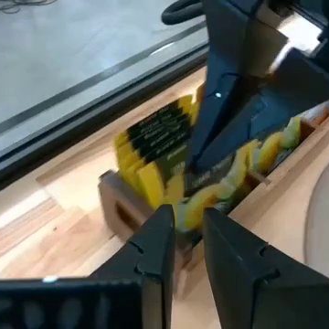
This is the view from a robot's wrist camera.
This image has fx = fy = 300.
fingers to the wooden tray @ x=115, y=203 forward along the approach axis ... 6.4 cm
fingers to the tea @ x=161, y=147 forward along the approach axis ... 6.9 cm
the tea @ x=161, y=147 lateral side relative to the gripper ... Left
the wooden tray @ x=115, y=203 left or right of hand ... Left
